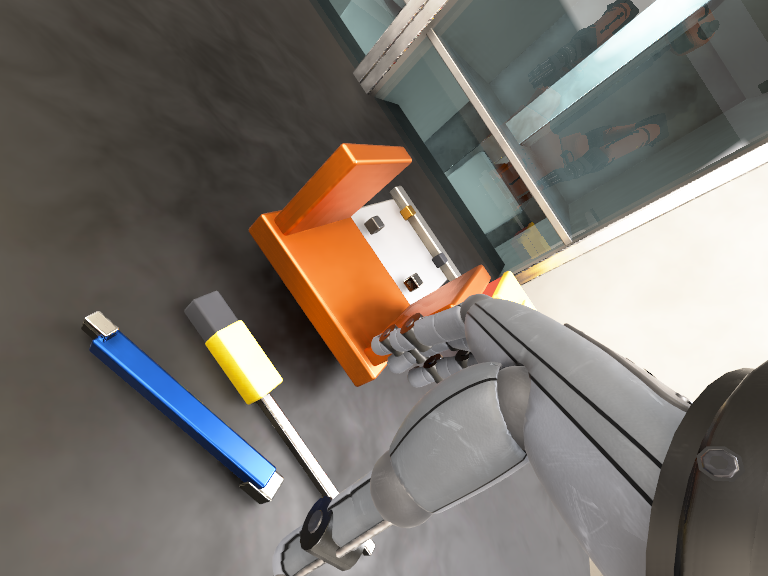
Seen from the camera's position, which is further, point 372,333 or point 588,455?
point 372,333

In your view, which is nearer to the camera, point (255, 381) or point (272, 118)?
point (255, 381)

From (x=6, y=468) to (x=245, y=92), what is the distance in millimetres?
420

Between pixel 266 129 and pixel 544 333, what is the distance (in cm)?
43.0

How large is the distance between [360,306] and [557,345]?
0.225 meters

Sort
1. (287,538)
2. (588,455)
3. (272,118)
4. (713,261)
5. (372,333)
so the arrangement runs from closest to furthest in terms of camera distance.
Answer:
(588,455) < (287,538) < (372,333) < (272,118) < (713,261)

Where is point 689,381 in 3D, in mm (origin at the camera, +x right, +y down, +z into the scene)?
(1334, 408, 1451)

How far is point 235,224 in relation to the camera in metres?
0.308

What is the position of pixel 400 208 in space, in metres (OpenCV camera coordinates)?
(0.023, -0.112, 0.469)

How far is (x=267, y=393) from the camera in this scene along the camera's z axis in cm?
23.2

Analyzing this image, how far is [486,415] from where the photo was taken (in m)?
0.072

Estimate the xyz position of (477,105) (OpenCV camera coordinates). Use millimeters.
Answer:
(187, -365, 665)

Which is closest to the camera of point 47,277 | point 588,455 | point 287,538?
point 588,455

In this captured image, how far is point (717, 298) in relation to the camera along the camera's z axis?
51.72 inches

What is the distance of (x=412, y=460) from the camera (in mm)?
79

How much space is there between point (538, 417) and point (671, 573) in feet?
0.091

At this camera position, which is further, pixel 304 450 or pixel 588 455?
pixel 304 450

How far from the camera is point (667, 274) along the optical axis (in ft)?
4.463

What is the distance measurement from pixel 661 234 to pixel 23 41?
5.735ft

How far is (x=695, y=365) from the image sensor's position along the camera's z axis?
1.421 m

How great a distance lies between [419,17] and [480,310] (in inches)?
29.72

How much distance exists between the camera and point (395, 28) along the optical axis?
66.8 centimetres

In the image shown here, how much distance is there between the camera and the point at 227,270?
0.915ft
